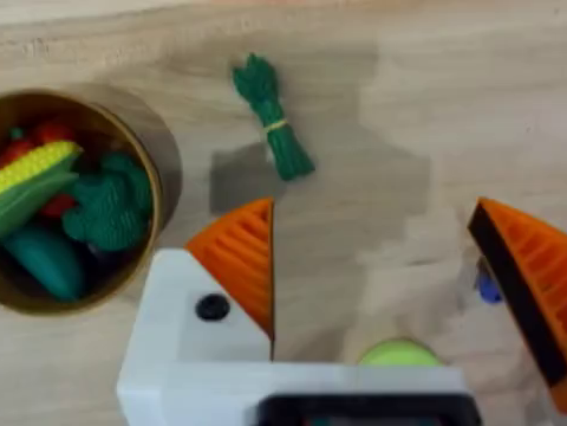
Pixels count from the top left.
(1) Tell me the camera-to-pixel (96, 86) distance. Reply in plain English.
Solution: It's about 33.5 cm away.
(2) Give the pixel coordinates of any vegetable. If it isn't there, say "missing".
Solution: (274, 116)
